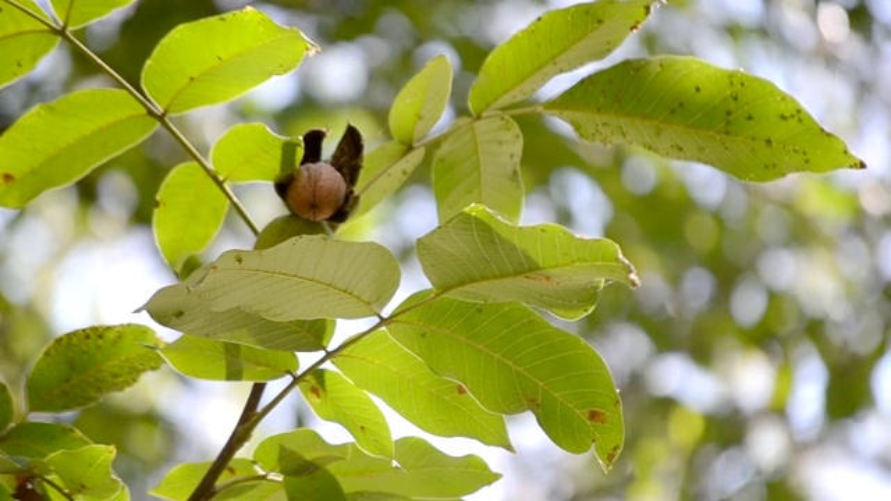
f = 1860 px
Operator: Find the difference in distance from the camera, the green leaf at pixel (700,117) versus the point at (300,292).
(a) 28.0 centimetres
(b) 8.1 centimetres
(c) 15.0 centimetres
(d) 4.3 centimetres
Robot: (c)
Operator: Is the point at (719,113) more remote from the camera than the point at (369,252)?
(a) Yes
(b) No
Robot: (a)
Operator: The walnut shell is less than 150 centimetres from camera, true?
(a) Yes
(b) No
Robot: (a)
